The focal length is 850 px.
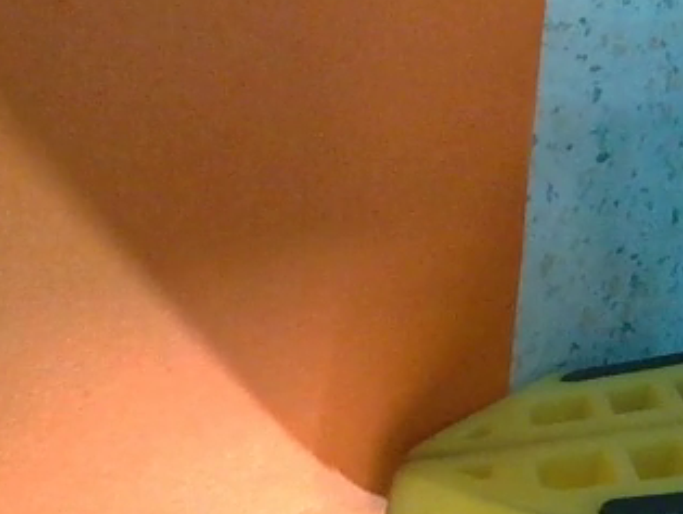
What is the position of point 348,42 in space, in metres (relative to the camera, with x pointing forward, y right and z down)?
(0.120, 0.001, -0.031)

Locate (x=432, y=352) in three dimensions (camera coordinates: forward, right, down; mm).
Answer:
(142, 15, 16)

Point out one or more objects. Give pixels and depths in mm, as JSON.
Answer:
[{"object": "paper", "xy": [211, 157], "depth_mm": 112}]

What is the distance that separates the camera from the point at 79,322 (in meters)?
0.107

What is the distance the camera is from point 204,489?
123 mm

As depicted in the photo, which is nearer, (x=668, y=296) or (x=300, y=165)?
(x=300, y=165)

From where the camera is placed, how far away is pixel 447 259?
13.9 centimetres

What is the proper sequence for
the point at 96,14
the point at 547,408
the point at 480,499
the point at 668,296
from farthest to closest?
the point at 668,296 > the point at 547,408 > the point at 480,499 > the point at 96,14

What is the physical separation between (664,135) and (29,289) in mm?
120

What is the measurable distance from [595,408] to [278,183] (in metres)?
0.065

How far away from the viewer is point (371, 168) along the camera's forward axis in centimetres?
12.7

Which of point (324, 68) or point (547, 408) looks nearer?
point (324, 68)

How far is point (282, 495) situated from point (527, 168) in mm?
68

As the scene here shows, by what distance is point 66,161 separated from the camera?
10.2 cm

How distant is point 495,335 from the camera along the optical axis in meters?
0.149

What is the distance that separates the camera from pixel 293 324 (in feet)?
0.411

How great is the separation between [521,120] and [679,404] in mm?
52

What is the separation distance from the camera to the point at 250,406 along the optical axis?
0.124m
